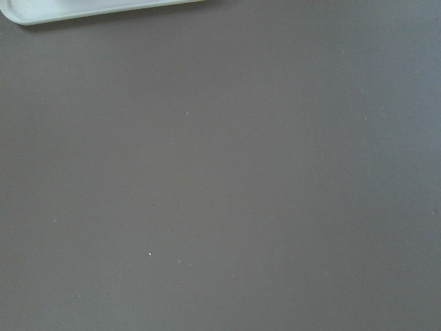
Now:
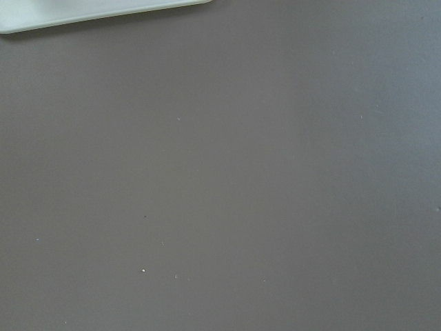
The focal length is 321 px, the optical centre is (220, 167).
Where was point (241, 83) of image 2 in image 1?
[249, 80]
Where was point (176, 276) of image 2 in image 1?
[179, 261]
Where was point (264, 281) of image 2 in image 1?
[260, 270]
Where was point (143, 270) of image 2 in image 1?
[149, 254]
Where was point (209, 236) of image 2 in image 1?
[211, 225]
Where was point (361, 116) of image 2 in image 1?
[365, 118]
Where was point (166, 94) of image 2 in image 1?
[176, 89]
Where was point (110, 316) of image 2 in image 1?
[119, 293]
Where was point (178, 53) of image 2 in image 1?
[189, 49]
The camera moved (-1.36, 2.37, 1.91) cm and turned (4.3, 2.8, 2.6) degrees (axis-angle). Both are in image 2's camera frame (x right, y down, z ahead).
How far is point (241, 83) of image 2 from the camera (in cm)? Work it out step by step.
Same point in image 1: (249, 80)
Lens distortion: small
With the camera's turn undone = (249, 80) rotated by (-4.3, -2.8, -2.6) degrees = (230, 105)
Shift in y = 105 - 83 = 22 px
Pixels from centre = 105 - 167 = -62 px
Depth = (focal length · move down - pixels from centre · move ahead) / shift = (321 · 2.37 - (-62) · 1.91) / 22 = (760.77 - (-118.42)) / 22 = 879.19 / 22 = 40.0 cm
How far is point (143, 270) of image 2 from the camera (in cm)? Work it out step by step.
Same point in image 1: (149, 254)
Lens distortion: small
With the camera's turn undone = (149, 254) rotated by (-4.3, -2.8, -2.6) degrees = (135, 285)
Shift in y = 285 - 270 = 15 px
Pixels from centre = 285 - 167 = 118 px
Depth = (focal length · move down - pixels from centre · move ahead) / shift = (321 · 2.37 - 118 · 1.91) / 15 = (760.77 - 225.38) / 15 = 535.39 / 15 = 35.7 cm
